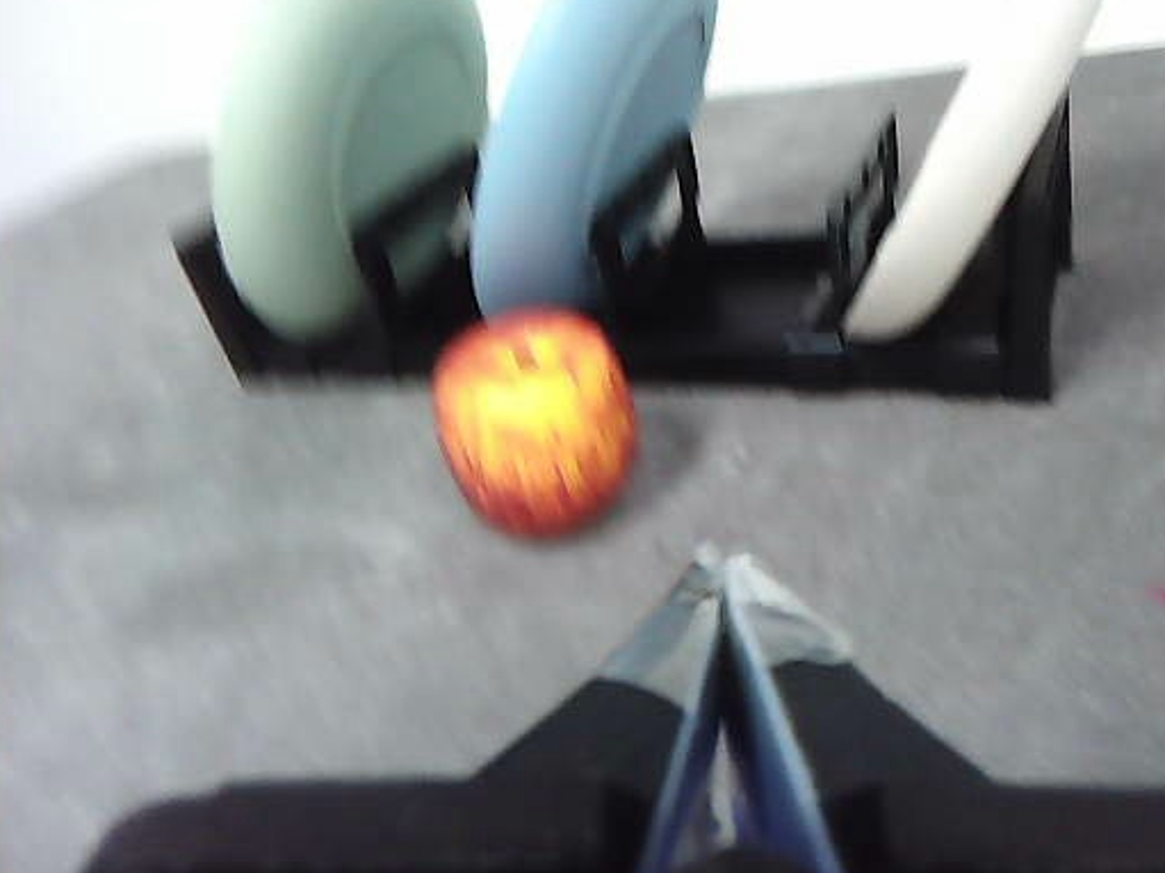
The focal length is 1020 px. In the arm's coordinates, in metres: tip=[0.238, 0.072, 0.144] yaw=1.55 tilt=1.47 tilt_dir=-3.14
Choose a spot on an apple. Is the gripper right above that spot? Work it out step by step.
Apple: at (536, 422)
Where the gripper would land: below the picture
Gap right in the picture ≈ -0.075 m
Gap up in the picture ≈ 0.185 m
Picture right, in the arm's axes = (cos(yaw), sin(yaw)) = (cos(1.55), sin(1.55)) = (0.021, 1.000)
Picture up, in the arm's axes = (-sin(yaw), cos(yaw)) = (-1.000, 0.021)
Move = gap right · picture right + gap up · picture up = -0.075 · (0.021, 1.000) + 0.185 · (-1.000, 0.021) = (-0.187, -0.071) m
Target = tip + move = (0.238, 0.072) + (-0.187, -0.071) = (0.051, 0.001) m
Distance to move = √((-0.187)² + (-0.071)²) = 0.200 m
Lined up (within 0.02 m)? 0.200 ≥ 0.02, so no
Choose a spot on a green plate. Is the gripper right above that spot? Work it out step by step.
Green plate: at (345, 115)
Where the gripper would land: below the picture
Gap right in the picture ≈ -0.155 m
Gap up in the picture ≈ 0.318 m
Picture right, in the arm's axes = (cos(yaw), sin(yaw)) = (cos(1.55), sin(1.55)) = (0.021, 1.000)
Picture up, in the arm's axes = (-sin(yaw), cos(yaw)) = (-1.000, 0.021)
Move = gap right · picture right + gap up · picture up = -0.155 · (0.021, 1.000) + 0.318 · (-1.000, 0.021) = (-0.321, -0.148) m
Target = tip + move = (0.238, 0.072) + (-0.321, -0.148) = (-0.083, -0.076) m
Distance to move = √((-0.321)² + (-0.148)²) = 0.353 m
Lined up (within 0.02 m)? 0.353 ≥ 0.02, so no
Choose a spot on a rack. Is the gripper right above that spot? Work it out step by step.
Rack: at (753, 308)
Where the gripper would land: below the picture
Gap right in the picture ≈ -0.005 m
Gap up in the picture ≈ 0.336 m
Picture right, in the arm's axes = (cos(yaw), sin(yaw)) = (cos(1.55), sin(1.55)) = (0.021, 1.000)
Picture up, in the arm's axes = (-sin(yaw), cos(yaw)) = (-1.000, 0.021)
Move = gap right · picture right + gap up · picture up = -0.005 · (0.021, 1.000) + 0.336 · (-1.000, 0.021) = (-0.336, 0.002) m
Target = tip + move = (0.238, 0.072) + (-0.336, 0.002) = (-0.098, 0.074) m
Distance to move = √((-0.336)² + 0.002²) = 0.336 m
Lined up (within 0.02 m)? 0.336 ≥ 0.02, so no
